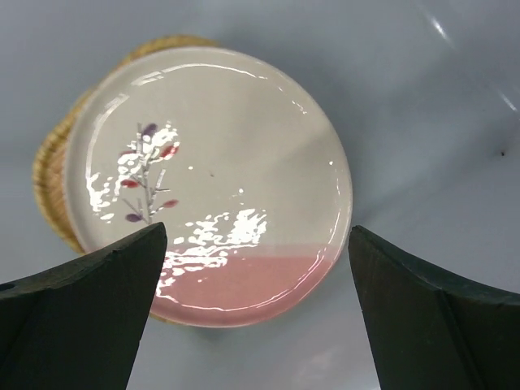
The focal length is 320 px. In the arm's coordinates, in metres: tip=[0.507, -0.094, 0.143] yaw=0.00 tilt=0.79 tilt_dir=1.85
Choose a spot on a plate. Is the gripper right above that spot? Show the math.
Plate: at (253, 183)
Where the gripper would land: (288, 207)
Error right in the image ≈ -0.024 m
Error up in the image ≈ 0.016 m
Image right, in the arm's axes = (cos(yaw), sin(yaw)) = (cos(0.00), sin(0.00)) = (1.000, 0.000)
Image up, in the arm's axes = (-sin(yaw), cos(yaw)) = (0.000, 1.000)
Move = error right × image right + error up × image up = -0.024 × (1.000, 0.000) + 0.016 × (0.000, 1.000) = (-0.024, 0.016) m
Target = tip + move = (0.507, -0.094) + (-0.024, 0.016) = (0.483, -0.078) m
Length of the move = √((-0.024)² + 0.016²) = 0.029 m
Lined up (within 0.02 m)? 0.029 ≥ 0.02, so no
